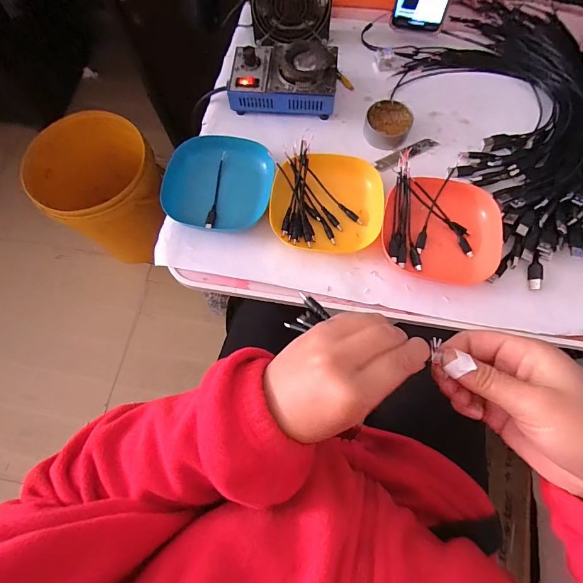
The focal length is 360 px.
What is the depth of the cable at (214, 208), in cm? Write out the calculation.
Edges: (224, 153), (206, 228)
True size ≈ 10.4 cm
Size in pixels = √((224 - 206)² + (228 - 153)²) = 77 px
Depth = focal length · true size / size in pixels = 360 · 10.4 / 77 = 48.6 cm
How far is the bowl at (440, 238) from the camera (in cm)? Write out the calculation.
Edges: (380, 232), (502, 232)
True size ≈ 15.2 cm
Size in pixels = 502 - 380 = 122 px
Depth = focal length · true size / size in pixels = 360 · 15.2 / 122 = 44.9 cm
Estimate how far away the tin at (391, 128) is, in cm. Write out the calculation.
Edges: (388, 99), (388, 150)
True size ≈ 7.1 cm
Size in pixels = 150 - 99 = 51 px
Depth = focal length · true size / size in pixels = 360 · 7.1 / 51 = 50.1 cm
